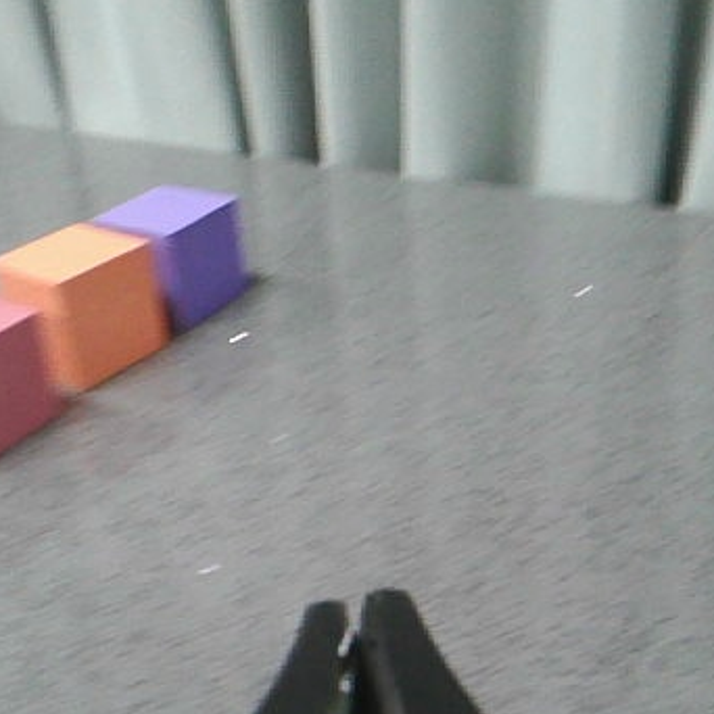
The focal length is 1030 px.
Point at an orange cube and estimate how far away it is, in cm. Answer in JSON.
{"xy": [90, 276], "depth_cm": 52.5}
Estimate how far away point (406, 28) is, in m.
0.750
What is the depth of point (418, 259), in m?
0.649
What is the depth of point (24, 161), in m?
0.883
